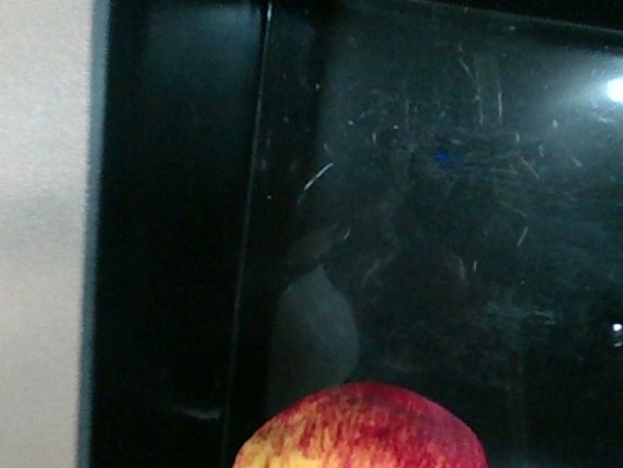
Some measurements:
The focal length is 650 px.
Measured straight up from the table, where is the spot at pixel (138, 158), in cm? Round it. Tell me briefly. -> It's 9 centimeters up.
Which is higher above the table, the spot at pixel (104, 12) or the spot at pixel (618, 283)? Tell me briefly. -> It's the spot at pixel (104, 12).
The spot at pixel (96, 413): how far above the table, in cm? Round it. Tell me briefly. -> Its height is 10 centimeters.
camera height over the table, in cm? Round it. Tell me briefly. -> The camera is at 25 centimeters.
